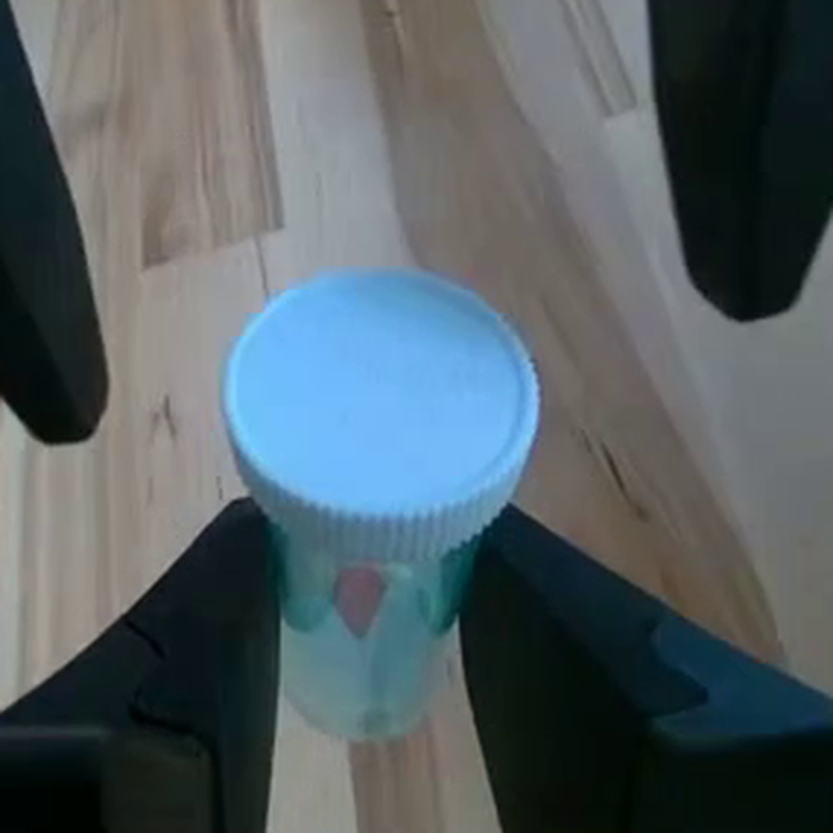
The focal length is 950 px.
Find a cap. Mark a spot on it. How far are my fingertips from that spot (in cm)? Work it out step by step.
Where the fingertips would meet: at (373, 533), depth ≈ 10.9 cm
Cap: at (384, 401), depth ≈ 7.8 cm
Ahead = object depth - fingertip depth = 7.8 - 10.9 = -3.1 cm
Right of the fingertips ≈ -0.2 cm
Down from the fingertips ≈ -1.6 cm
Straight-line distance = sqrt(ahead^2 + right^2 + down^2) = sqrt((-3.1)^2 + (-0.2)^2 + (-1.6)^2) = 3.5 cm
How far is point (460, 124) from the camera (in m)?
0.263
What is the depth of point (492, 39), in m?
0.273
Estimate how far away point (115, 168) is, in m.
0.297
